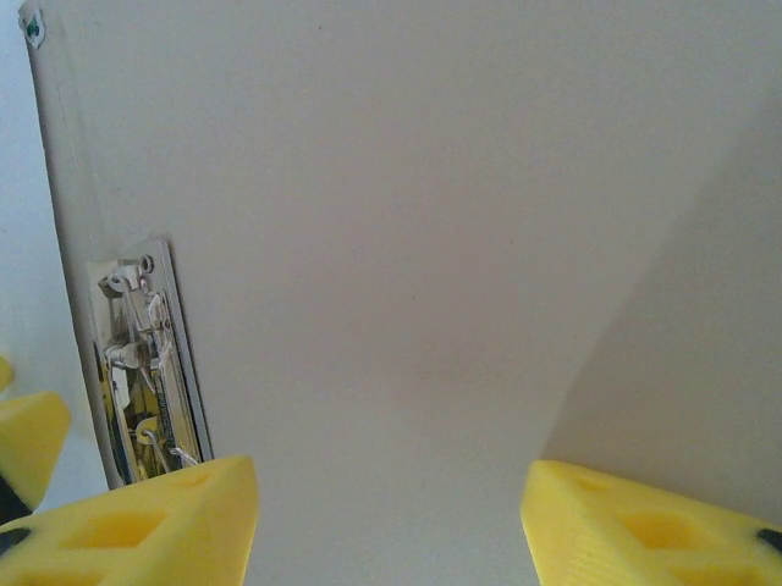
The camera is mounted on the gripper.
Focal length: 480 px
If a pan meant to centre the clip near 144,368 went the wrong way, which edge of the view would the clip near 144,368 drift toward, right or left?
Left.
In the camera image, which side of the clip near 144,368, left or right, is the one nearer the gripper?
Right.
